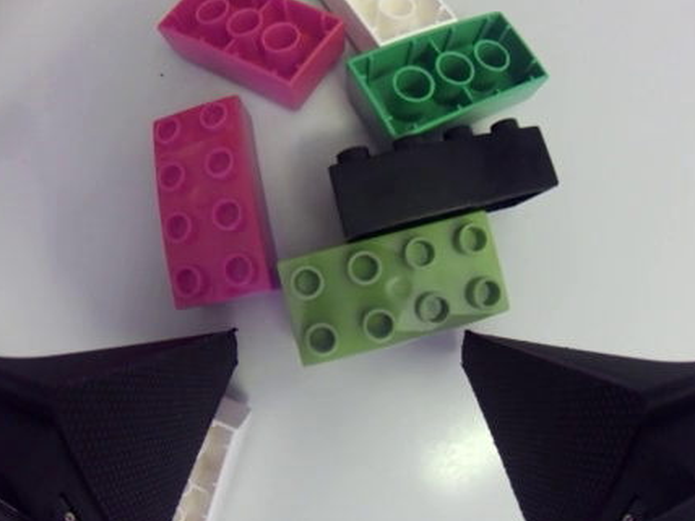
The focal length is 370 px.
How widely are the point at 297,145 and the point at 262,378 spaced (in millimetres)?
81

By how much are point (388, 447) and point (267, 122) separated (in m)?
0.123

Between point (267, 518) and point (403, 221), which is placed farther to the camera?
point (267, 518)

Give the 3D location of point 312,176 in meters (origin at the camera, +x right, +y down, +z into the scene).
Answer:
(-0.012, -0.029, 0.123)

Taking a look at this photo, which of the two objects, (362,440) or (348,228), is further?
(362,440)

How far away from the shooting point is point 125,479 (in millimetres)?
53

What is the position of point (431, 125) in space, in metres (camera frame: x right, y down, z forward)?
(0.024, -0.038, 0.099)

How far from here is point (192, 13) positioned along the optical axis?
10.7 centimetres

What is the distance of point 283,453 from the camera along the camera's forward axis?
0.118 metres

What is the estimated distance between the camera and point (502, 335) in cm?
12.1

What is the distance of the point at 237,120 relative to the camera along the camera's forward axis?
0.105m

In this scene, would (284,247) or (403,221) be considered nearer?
(403,221)

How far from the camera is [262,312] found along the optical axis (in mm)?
120

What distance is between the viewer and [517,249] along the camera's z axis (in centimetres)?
12.2

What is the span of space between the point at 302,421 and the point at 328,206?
2.91 inches

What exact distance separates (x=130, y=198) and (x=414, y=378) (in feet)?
0.402

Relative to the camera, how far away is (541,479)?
0.064 m

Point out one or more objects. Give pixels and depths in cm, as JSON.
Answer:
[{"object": "white brick", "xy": [210, 469], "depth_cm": 9.6}, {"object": "lime brick", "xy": [398, 291], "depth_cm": 10.1}, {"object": "green brick", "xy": [450, 72], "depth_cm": 10.8}, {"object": "black brick", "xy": [445, 179], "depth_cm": 9.3}]
